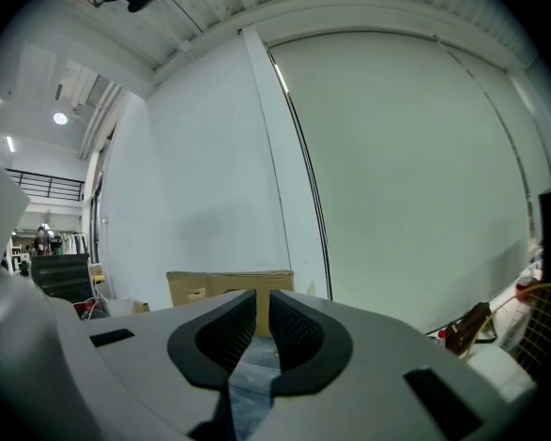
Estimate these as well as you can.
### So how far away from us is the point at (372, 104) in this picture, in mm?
Approximately 513 mm.

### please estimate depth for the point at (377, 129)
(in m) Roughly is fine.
It's roughly 0.51 m from the lens.

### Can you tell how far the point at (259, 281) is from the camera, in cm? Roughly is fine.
Roughly 42 cm.

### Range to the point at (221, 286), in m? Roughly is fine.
That's 0.46 m.

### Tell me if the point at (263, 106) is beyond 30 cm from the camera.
yes

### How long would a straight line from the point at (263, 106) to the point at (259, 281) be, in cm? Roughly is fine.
Around 63 cm, point to point.

